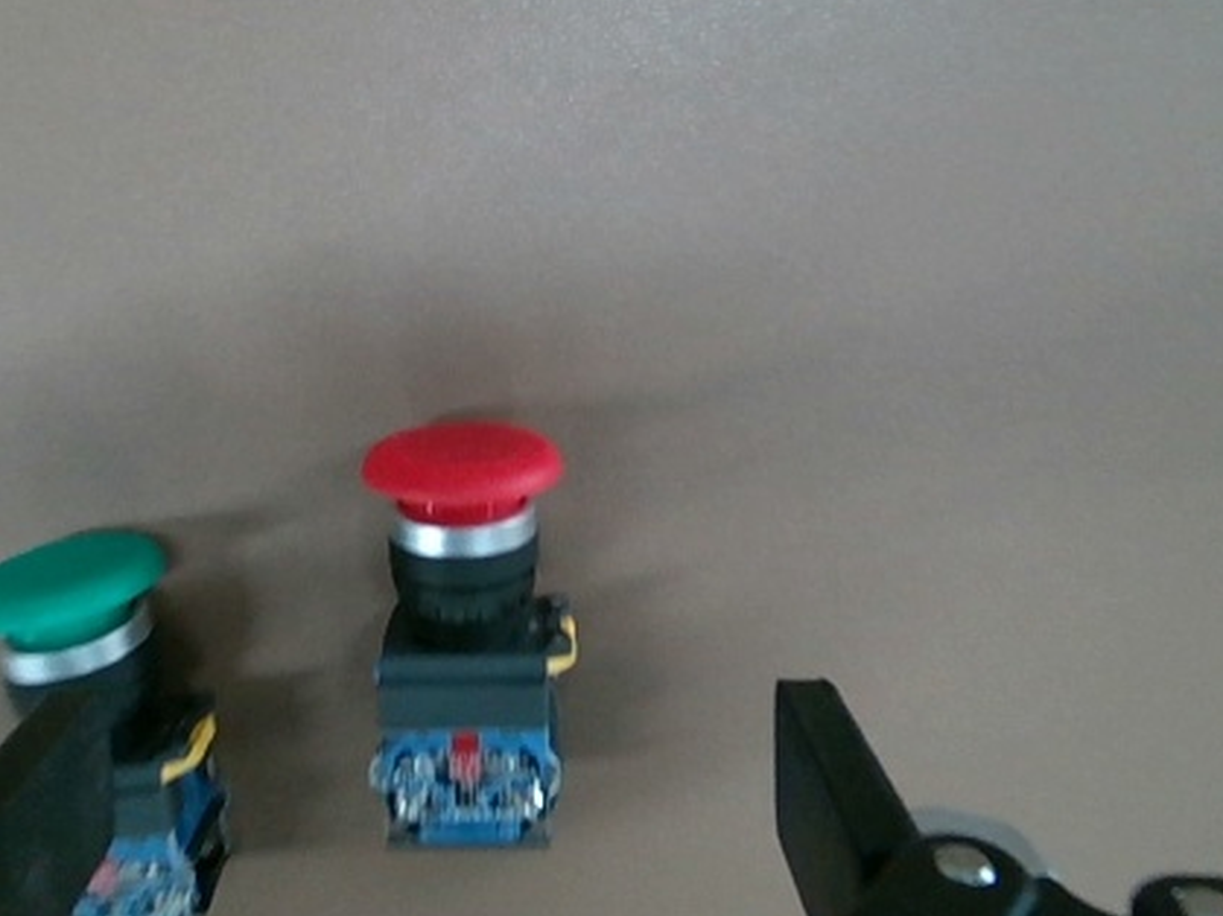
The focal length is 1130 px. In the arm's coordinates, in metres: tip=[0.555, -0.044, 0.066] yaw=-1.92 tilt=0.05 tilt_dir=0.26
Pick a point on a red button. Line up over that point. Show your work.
Red button: at (462, 625)
Going straight down, the gripper lands at: (465, 588)
Offset right in the image ≈ 0.000 m
Offset up in the image ≈ -0.008 m
Image right, in the arm's axes = (cos(yaw), sin(yaw)) = (cos(-1.92), sin(-1.92)) = (-0.342, -0.940)
Image up, in the arm's axes = (-sin(yaw), cos(yaw)) = (0.940, -0.342)
Move = offset right × image right + offset up × image up = 0.000 × (-0.342, -0.940) + (-0.008) × (0.940, -0.342) = (-0.008, 0.003) m
New position = tip + move = (0.555, -0.044) + (-0.008, 0.003) = (0.547, -0.041) m
Length of the move = √((-0.008)² + 0.003²) = 0.009 m
Lined up to begin with (within 0.02 m)? 0.009 < 0.02, so yes
